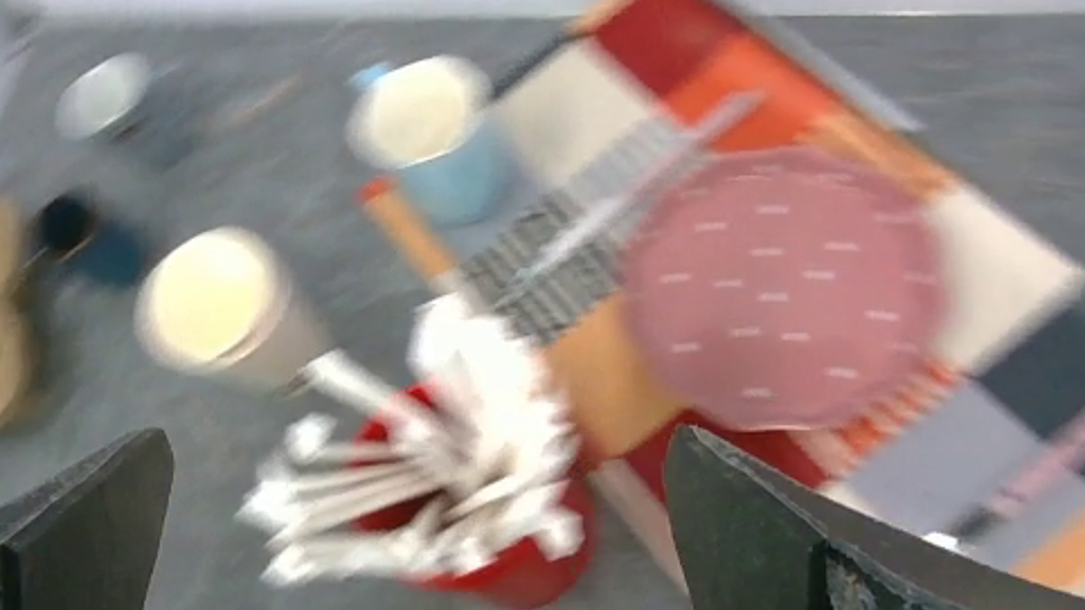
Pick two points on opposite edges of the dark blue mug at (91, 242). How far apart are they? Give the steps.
Physical span ≈ 5.0 cm
Edges: (72, 271), (108, 219)
Apparent span = √((108 − 72)² + (271 − 219)²) = 63 px
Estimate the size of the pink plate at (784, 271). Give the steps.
Physical span ≈ 18.7 cm
Edges: (629, 306), (940, 272)
Apparent span = √((940 − 629)² + (306 − 272)²) = 313 px
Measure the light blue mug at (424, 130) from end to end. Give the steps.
Physical span ≈ 11.6 cm
Edges: (405, 67), (454, 224)
Apparent span = √((454 − 405)² + (224 − 67)²) = 164 px
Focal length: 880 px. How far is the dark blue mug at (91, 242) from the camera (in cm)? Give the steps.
Depth = focal length × physical span / apparent span = 880 × 5.0 / 63 = 69.8 cm
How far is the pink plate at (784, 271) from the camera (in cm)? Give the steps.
Depth = focal length × physical span / apparent span = 880 × 18.7 / 313 = 52.6 cm
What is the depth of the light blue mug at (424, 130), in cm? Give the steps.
Depth = focal length × physical span / apparent span = 880 × 11.6 / 164 = 62.2 cm
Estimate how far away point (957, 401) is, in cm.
51.5
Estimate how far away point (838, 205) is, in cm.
57.1
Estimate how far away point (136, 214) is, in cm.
78.6
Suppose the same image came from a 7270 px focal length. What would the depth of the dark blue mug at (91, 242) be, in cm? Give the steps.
Depth = focal length × physical span / apparent span = 7270 × 5.0 / 63 = 577.0 cm
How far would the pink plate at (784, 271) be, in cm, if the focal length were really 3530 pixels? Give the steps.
Depth = focal length × physical span / apparent span = 3530 × 18.7 / 313 = 210.9 cm
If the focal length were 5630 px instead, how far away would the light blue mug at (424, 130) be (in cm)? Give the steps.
Depth = focal length × physical span / apparent span = 5630 × 11.6 / 164 = 398.2 cm
